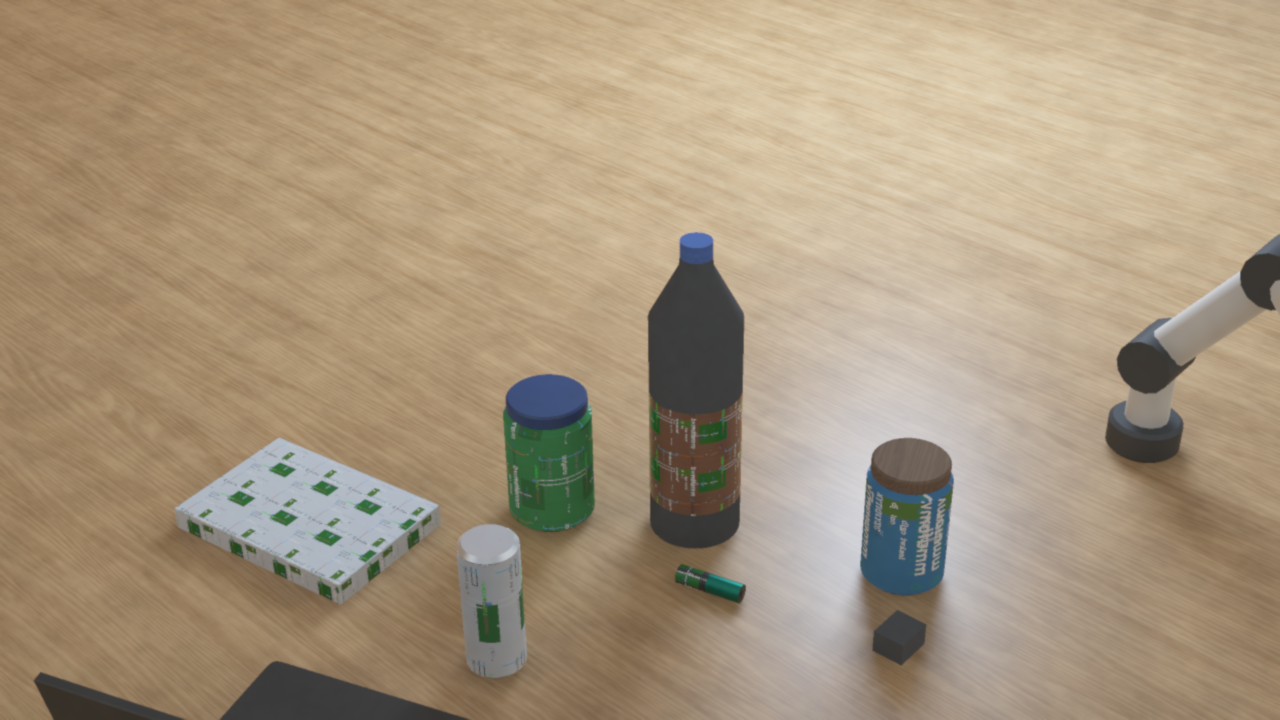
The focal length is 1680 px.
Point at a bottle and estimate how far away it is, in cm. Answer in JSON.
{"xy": [695, 402], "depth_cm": 152.0}
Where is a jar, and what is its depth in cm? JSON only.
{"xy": [906, 516], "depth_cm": 149.2}
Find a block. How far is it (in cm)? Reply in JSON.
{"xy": [899, 637], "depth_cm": 146.5}
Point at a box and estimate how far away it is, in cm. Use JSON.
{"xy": [309, 519], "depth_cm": 161.6}
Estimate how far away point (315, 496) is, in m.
1.648
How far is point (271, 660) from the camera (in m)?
1.483
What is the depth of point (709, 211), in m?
2.211
